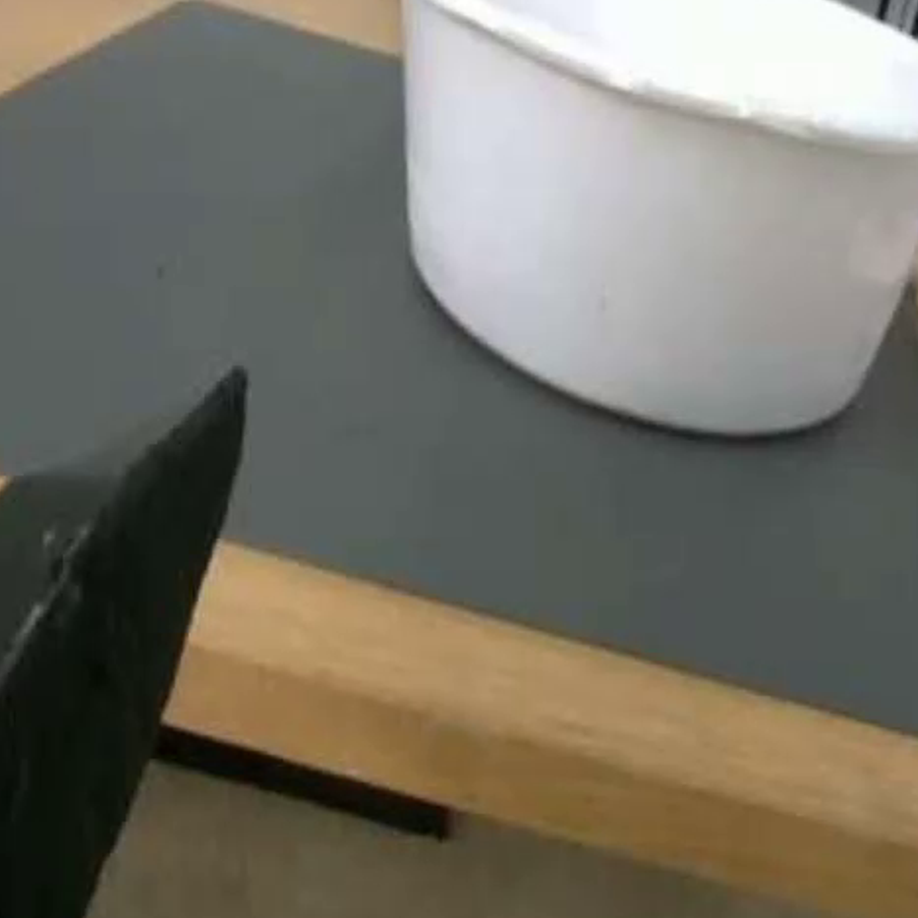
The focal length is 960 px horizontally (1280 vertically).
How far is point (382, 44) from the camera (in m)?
0.614
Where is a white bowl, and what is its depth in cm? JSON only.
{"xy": [665, 166], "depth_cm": 27.9}
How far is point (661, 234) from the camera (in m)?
0.291
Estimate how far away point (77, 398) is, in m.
0.280
